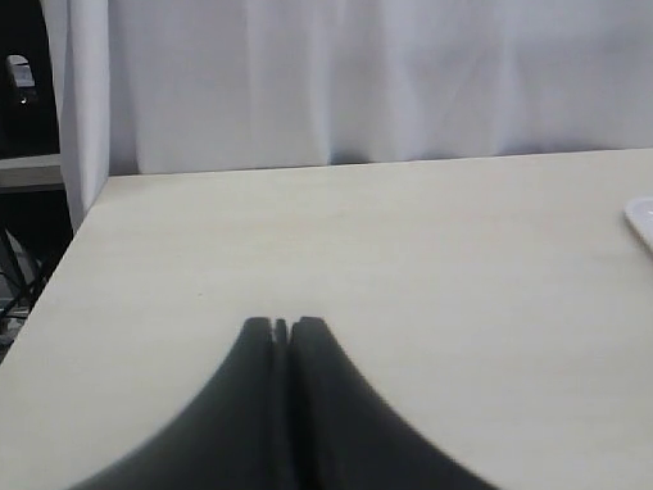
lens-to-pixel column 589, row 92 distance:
679 mm
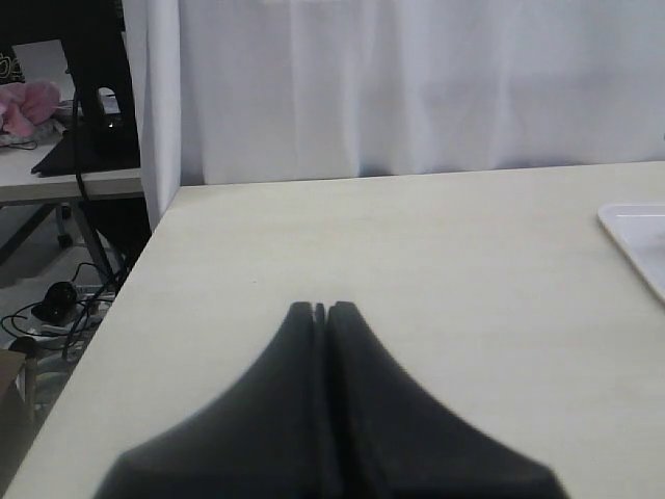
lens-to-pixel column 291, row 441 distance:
61 mm
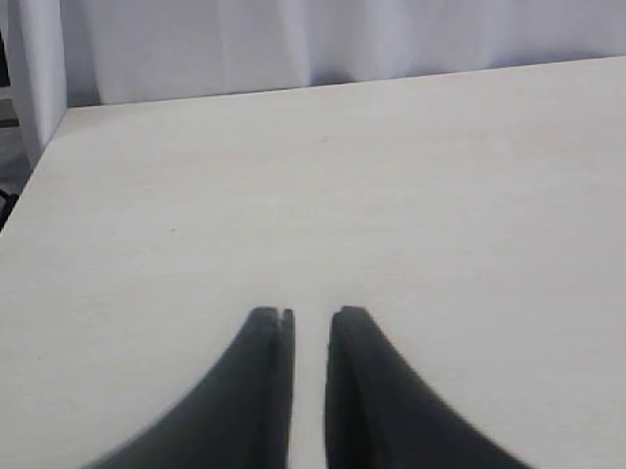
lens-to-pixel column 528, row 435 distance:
321 mm
